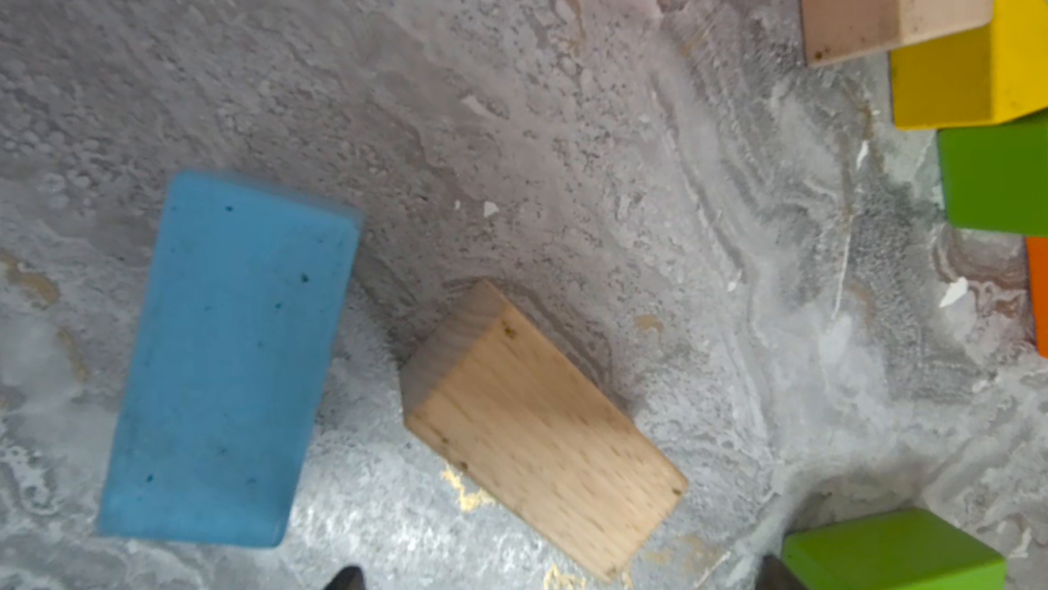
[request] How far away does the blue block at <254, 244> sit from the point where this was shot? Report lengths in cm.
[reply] Looks like 8.5 centimeters.
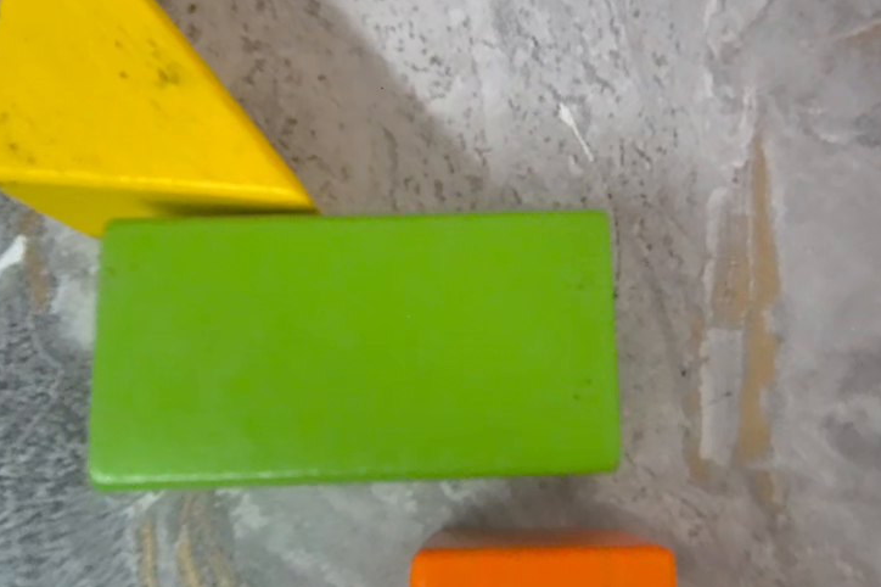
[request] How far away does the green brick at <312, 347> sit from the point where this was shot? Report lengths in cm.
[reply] Looks like 9.5 centimeters.
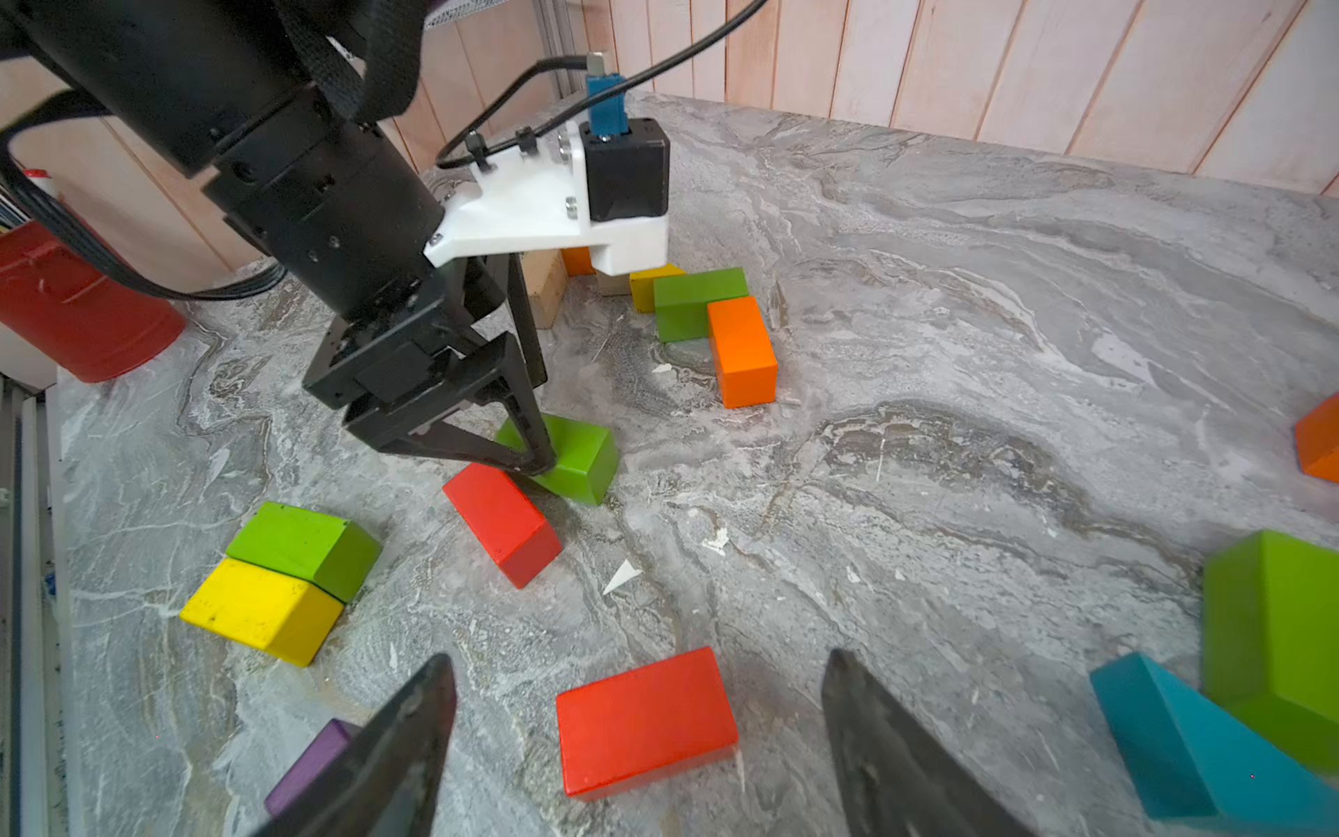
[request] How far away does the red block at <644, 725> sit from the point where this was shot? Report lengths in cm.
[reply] Looks like 16.0 centimeters.
